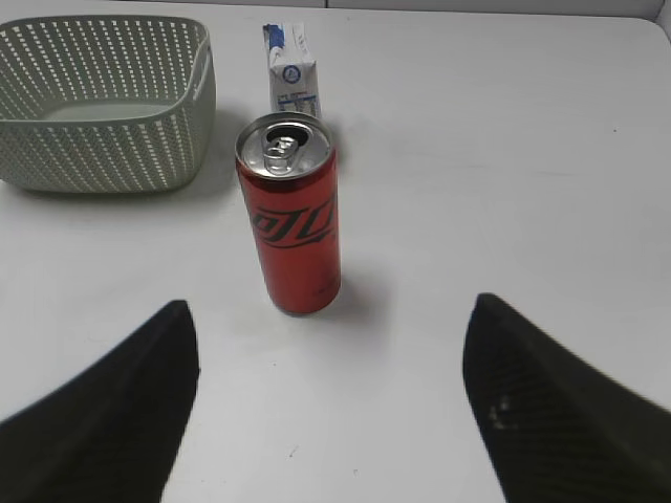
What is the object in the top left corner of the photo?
A gray basket
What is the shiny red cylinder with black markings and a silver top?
A drink can
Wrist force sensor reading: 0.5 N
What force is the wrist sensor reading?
0.5 N
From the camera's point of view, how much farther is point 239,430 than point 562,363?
22.5 centimeters
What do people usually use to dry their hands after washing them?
A towel
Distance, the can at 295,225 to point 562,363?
20.6 centimeters
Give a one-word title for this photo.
Tabletop
